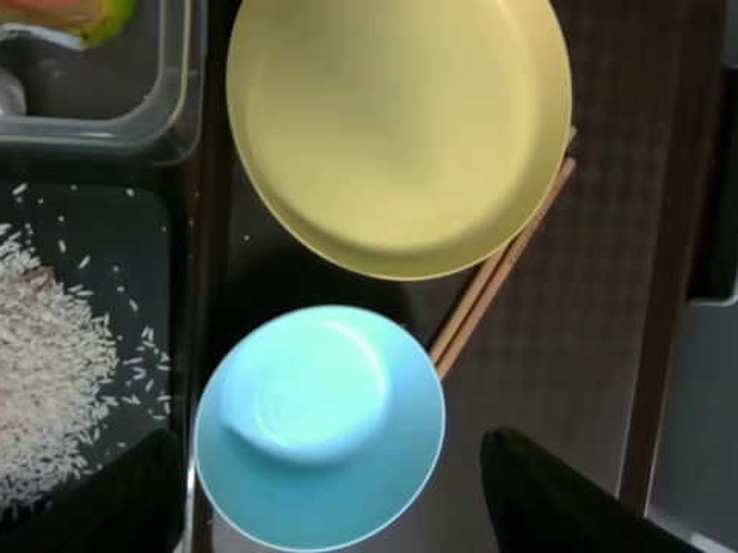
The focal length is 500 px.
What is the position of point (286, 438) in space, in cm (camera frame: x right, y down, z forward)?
(-4.6, 8.9, 27.1)

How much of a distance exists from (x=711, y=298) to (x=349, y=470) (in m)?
0.25

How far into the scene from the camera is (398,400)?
0.27 m

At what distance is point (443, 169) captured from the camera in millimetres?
281

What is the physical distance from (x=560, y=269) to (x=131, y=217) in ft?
0.81

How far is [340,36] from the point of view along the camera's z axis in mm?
254

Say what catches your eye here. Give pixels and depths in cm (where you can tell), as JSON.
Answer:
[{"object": "black tray", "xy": [142, 215], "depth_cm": 23.5}, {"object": "wrapper", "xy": [48, 13]}]

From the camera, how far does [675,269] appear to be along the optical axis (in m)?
0.34

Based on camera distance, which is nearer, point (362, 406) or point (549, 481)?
point (549, 481)

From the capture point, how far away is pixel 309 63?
0.25 metres

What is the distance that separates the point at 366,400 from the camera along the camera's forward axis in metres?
0.28

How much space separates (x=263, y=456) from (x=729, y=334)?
0.954 feet

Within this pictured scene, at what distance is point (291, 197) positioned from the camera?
10.05 inches

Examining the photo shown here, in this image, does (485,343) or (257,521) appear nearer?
(257,521)

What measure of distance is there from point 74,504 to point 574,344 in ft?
1.03

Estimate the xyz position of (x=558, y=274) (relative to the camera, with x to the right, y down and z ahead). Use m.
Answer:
(0.116, -0.001, 0.316)

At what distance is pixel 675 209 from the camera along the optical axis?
337 mm

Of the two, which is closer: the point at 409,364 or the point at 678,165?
the point at 409,364
